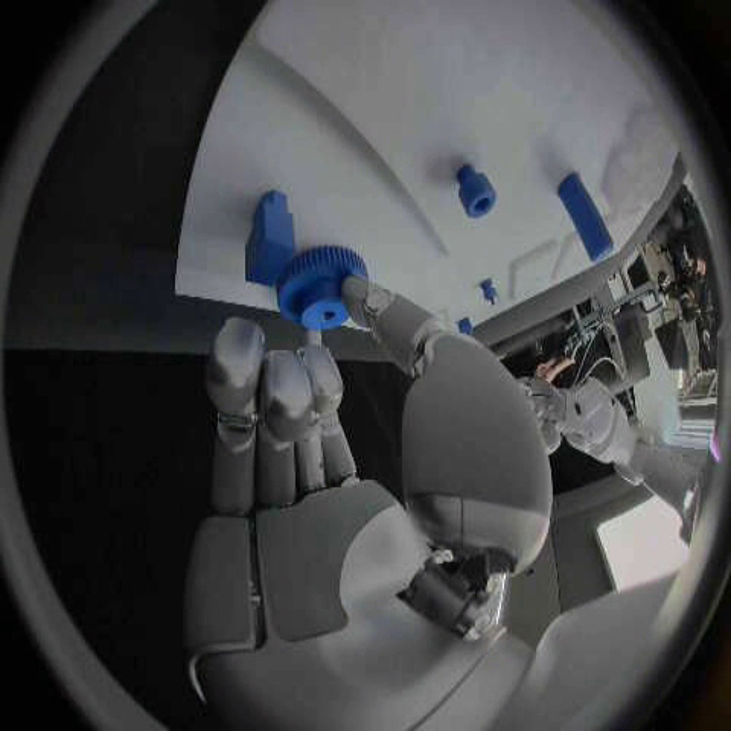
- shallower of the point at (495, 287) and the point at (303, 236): The point at (303, 236)
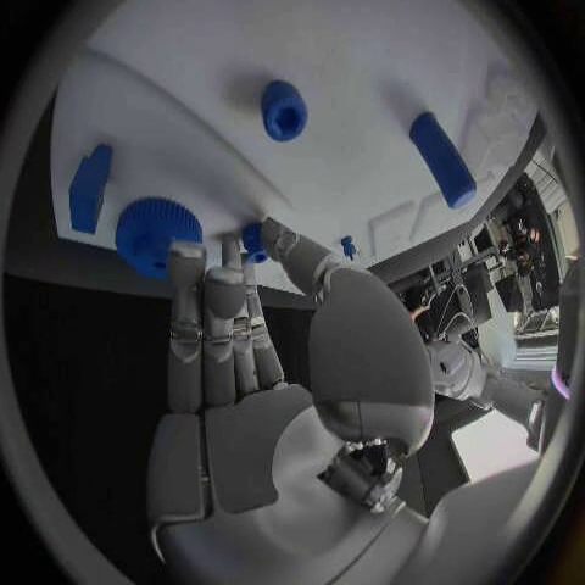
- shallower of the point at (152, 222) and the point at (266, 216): The point at (152, 222)
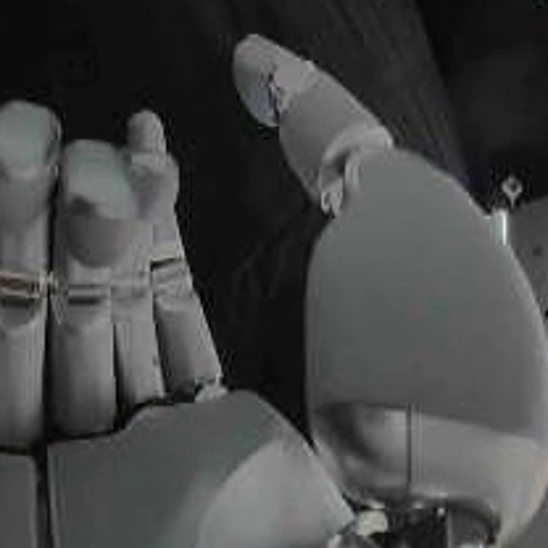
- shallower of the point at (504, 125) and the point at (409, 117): The point at (409, 117)
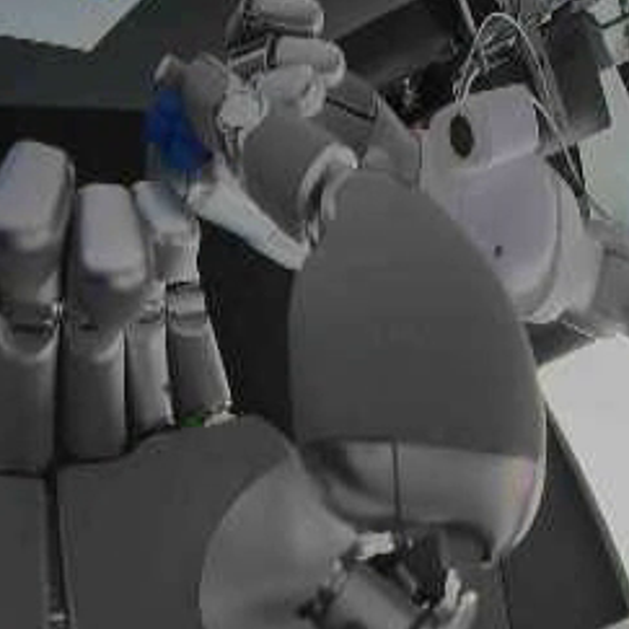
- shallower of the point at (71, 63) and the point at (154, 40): The point at (71, 63)
